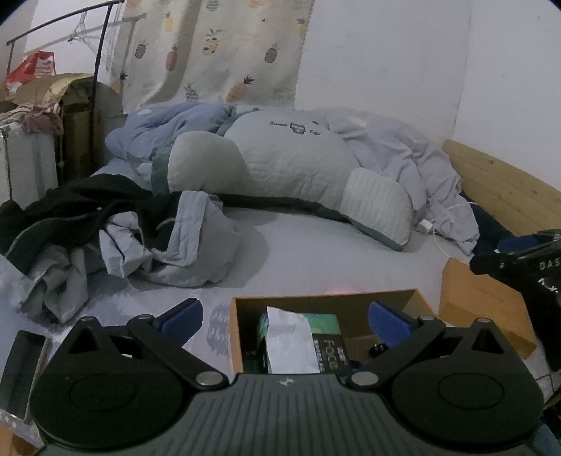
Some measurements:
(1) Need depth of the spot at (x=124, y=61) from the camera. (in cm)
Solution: roughly 97.0 cm
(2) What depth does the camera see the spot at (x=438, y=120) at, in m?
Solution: roughly 1.327 m
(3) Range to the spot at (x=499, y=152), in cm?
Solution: roughly 100.1 cm
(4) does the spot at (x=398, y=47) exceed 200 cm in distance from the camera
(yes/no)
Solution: no
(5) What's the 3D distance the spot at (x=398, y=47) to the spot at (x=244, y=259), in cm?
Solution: roughly 146.8 cm
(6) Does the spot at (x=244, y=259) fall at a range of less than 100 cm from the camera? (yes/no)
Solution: yes
